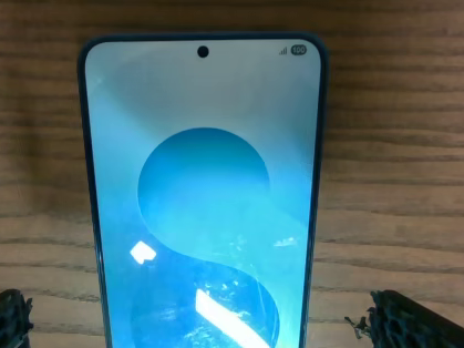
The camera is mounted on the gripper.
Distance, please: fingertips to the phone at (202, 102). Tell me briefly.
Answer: Roughly 0.060 m.
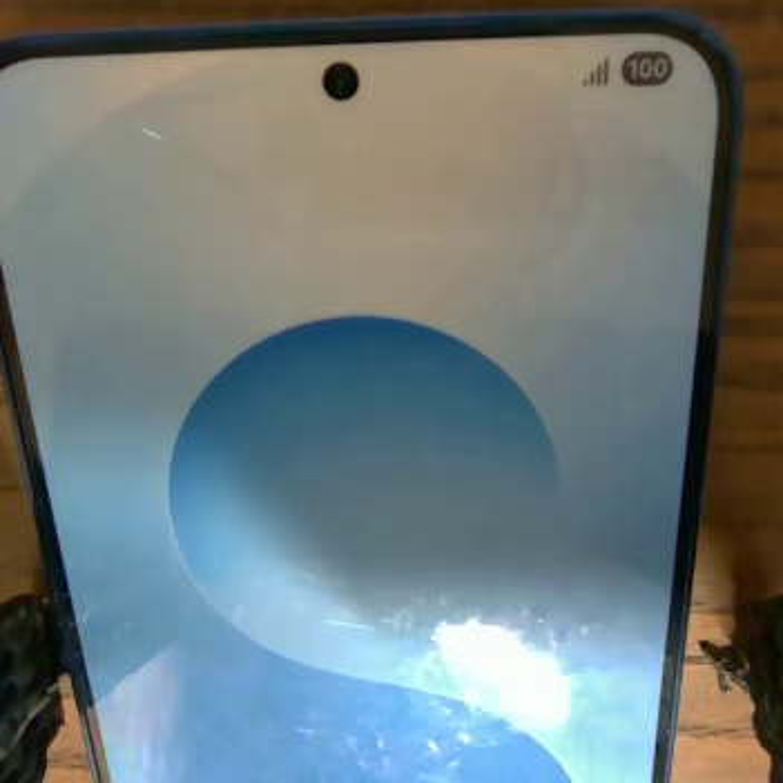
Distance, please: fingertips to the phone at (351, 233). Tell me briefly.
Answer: Roughly 0.054 m.
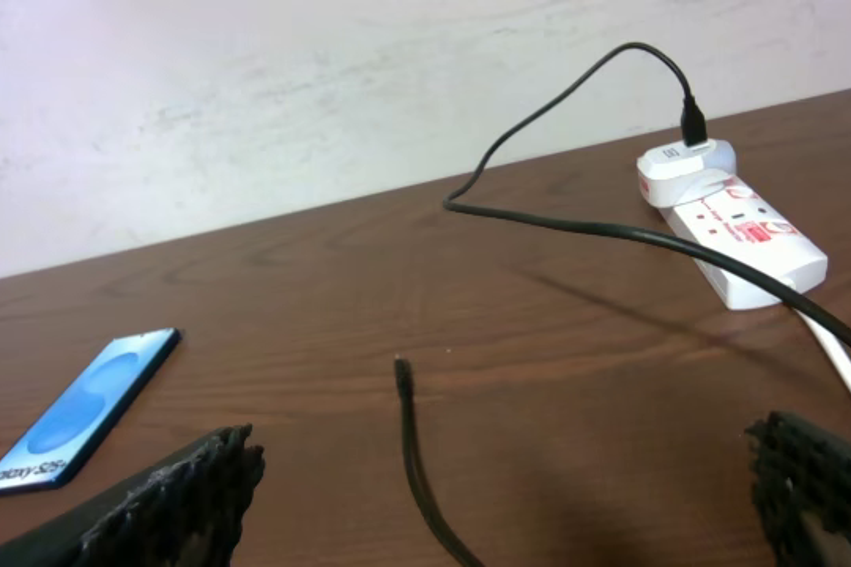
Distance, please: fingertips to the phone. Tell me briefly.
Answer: Roughly 0.412 m.
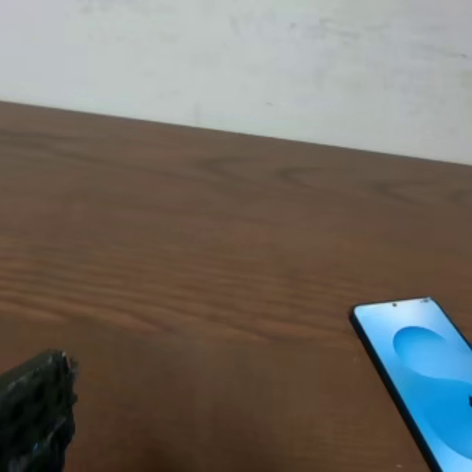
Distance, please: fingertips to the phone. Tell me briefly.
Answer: Roughly 0.254 m.
